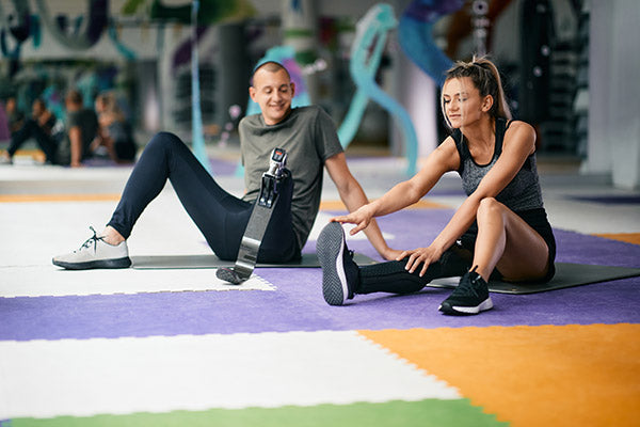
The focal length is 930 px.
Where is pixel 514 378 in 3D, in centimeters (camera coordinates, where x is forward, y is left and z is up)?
(278, -58, -49)

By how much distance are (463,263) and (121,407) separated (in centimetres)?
202

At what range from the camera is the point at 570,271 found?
470cm

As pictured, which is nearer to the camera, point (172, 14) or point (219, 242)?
point (219, 242)

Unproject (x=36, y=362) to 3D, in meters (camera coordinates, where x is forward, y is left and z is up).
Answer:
(2.96, 0.90, -0.47)

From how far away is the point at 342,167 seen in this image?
4.79 meters

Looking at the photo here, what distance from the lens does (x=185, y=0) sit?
52.9 ft

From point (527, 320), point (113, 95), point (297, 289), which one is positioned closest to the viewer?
point (527, 320)

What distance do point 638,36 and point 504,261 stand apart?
710 centimetres

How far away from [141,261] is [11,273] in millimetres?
689

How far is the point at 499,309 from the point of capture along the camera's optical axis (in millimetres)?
3803

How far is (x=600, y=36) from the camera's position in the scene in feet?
37.7

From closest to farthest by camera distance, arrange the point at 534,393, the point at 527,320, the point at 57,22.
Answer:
1. the point at 534,393
2. the point at 527,320
3. the point at 57,22

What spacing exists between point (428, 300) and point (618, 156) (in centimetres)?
759

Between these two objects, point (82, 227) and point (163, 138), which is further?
point (82, 227)

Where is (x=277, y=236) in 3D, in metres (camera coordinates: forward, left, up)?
(4.72, 0.21, -0.12)

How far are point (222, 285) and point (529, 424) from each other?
224 cm

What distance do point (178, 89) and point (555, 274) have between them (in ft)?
81.4

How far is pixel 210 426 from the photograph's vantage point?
7.67 ft

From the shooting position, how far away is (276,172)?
4.23 metres

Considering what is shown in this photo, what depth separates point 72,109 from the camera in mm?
13453

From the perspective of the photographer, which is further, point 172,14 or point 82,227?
point 172,14

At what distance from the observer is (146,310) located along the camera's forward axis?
12.4ft
